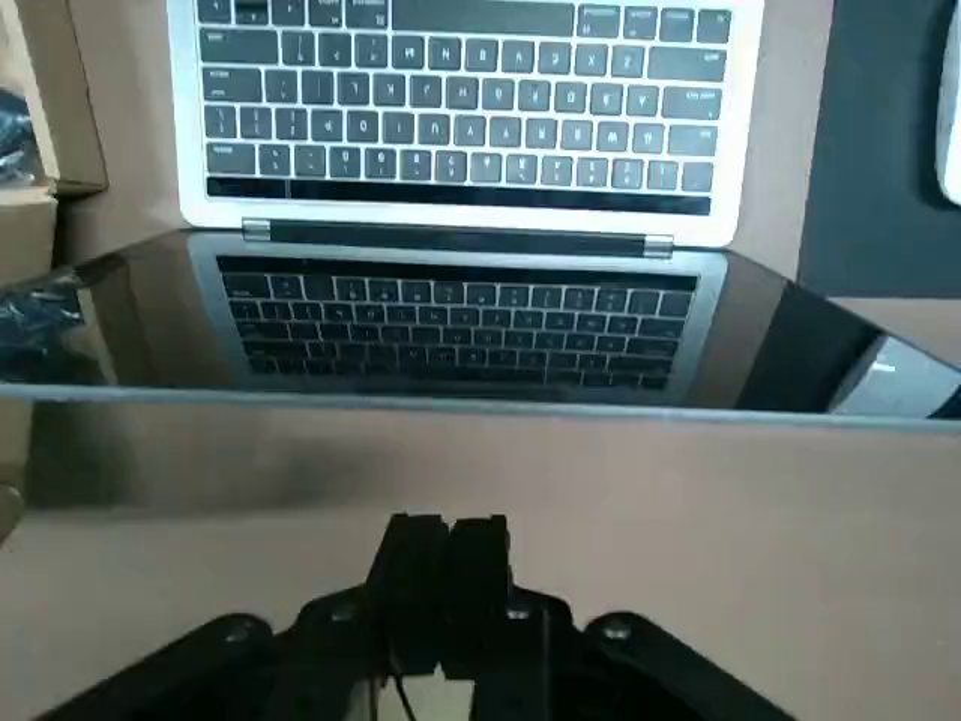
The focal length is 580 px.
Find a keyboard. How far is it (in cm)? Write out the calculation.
Location: (568, 98)
Edges: (203, 89), (720, 109)
Span in the image = sqrt((720 - 203)^2 + (109 - 89)^2) = 517 px
Real span ≈ 27.4 cm
Distance = focal length * real span / span in the image = 580 * 27.4 / 517 = 30.7 cm
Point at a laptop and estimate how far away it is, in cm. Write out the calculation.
Location: (469, 191)
Edges: (180, 201), (739, 201)
Span in the image = 739 - 180 = 559 px
Real span ≈ 30.6 cm
Distance = focal length * real span / span in the image = 580 * 30.6 / 559 = 31.7 cm
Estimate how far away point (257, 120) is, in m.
0.307
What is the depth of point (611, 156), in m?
0.311
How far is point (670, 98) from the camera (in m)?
0.303
